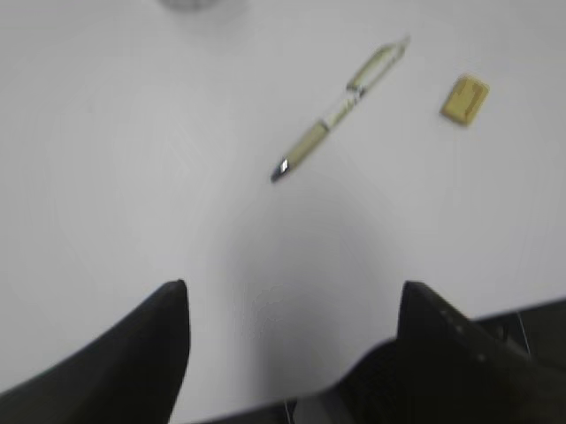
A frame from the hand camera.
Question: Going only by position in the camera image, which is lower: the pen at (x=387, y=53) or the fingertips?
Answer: The fingertips.

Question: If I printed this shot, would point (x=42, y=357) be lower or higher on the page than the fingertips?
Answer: Lower.

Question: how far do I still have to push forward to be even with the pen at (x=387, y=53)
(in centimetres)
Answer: 22.1 cm.

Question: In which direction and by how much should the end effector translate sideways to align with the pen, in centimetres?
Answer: Right by 7.0 cm.

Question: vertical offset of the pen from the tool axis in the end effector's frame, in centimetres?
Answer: Up by 5.6 cm.

